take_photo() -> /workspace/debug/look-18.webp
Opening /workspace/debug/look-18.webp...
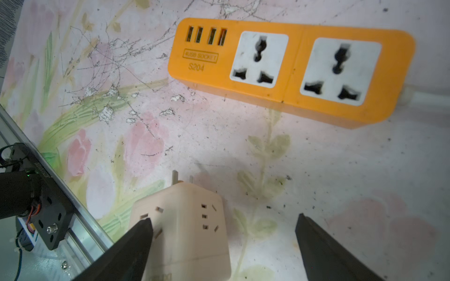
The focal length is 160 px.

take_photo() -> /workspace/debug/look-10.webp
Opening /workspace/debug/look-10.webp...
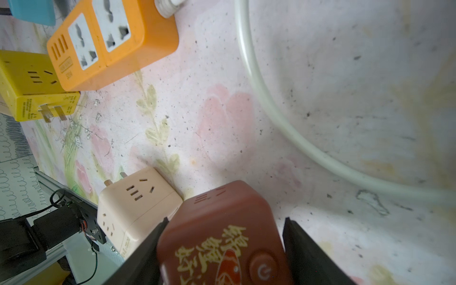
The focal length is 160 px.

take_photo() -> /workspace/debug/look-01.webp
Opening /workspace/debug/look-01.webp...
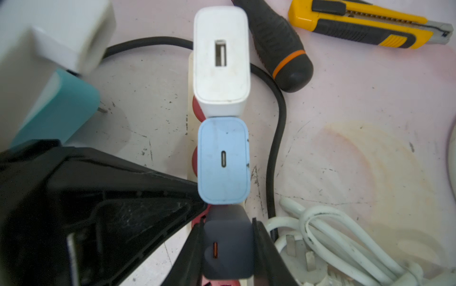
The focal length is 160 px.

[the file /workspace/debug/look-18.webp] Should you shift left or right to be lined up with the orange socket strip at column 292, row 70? I'd say right.
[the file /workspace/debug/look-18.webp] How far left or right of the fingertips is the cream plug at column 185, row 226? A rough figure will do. 2 centimeters to the left, roughly.
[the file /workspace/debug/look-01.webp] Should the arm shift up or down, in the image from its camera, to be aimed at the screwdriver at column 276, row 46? Up from the camera's view.
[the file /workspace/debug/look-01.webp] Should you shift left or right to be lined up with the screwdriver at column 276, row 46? For the screwdriver at column 276, row 46, it's right.
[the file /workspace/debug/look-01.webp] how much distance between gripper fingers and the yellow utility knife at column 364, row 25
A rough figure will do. 21 centimeters in a straight line.
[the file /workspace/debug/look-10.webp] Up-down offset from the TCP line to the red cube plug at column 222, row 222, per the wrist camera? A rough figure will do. Go 3 centimeters up.
